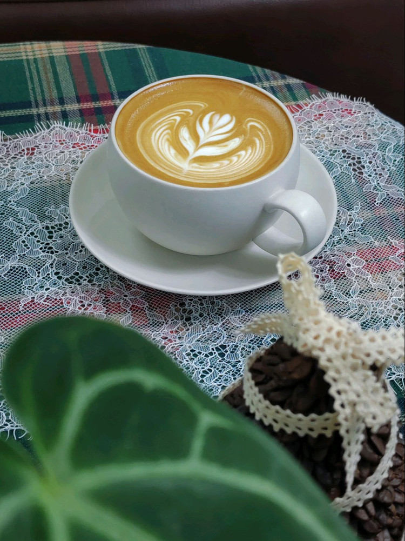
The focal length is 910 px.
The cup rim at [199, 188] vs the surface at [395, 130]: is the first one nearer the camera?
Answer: Yes.
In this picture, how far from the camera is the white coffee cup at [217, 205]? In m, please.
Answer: About 0.499m from the camera.
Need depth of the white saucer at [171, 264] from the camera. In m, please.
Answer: About 0.539m.
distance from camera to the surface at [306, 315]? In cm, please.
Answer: The depth is 34.6cm.
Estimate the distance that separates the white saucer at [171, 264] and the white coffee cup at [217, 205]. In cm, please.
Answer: That's roughly 5.8cm.
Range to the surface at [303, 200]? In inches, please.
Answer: The depth is 19.9in.
